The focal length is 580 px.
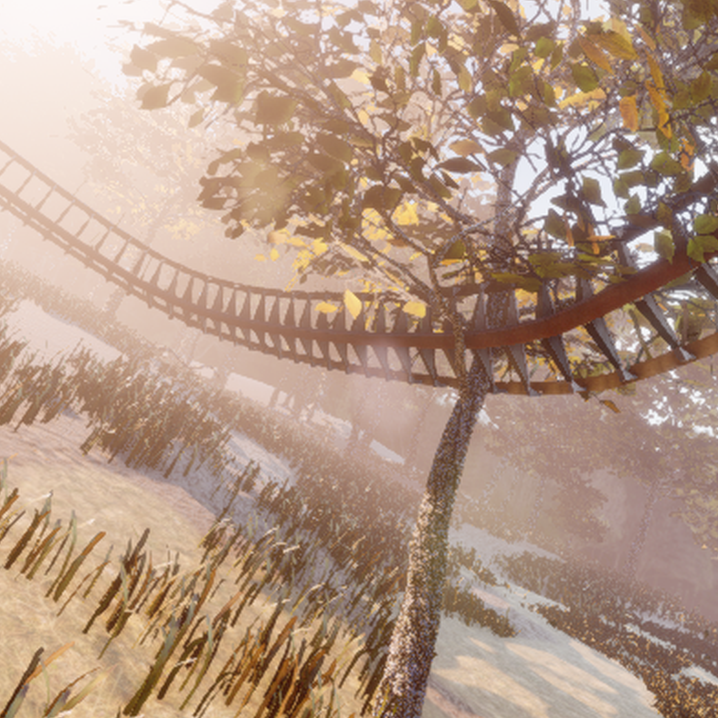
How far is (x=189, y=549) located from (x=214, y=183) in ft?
25.1

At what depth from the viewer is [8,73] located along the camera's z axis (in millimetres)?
69556

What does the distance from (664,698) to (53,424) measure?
2283 cm

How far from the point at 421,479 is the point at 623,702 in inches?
2459

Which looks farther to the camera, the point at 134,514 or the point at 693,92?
the point at 134,514

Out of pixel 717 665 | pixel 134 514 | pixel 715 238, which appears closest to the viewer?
pixel 715 238

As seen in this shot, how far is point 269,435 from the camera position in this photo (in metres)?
37.4

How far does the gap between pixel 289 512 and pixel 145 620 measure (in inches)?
454

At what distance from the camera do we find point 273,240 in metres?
12.2

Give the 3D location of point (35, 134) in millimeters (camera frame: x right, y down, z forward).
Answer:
(-37819, -26232, 62336)

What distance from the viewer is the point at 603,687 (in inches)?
861

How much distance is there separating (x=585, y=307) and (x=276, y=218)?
5533 millimetres

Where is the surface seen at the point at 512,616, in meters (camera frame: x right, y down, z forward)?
(6.28, 10.52, 27.11)

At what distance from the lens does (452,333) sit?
1227 centimetres

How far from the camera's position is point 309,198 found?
8847 mm

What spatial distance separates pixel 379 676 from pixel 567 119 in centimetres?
1386

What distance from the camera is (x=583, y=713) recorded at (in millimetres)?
18301

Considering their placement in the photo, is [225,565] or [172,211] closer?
[225,565]

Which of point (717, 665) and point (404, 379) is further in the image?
point (717, 665)

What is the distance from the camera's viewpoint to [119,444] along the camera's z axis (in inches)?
624

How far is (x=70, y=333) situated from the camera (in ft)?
103

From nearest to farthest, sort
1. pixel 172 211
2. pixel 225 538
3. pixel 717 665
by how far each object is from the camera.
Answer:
1. pixel 225 538
2. pixel 717 665
3. pixel 172 211

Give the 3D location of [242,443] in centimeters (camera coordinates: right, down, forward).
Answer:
(-639, 427, 3188)
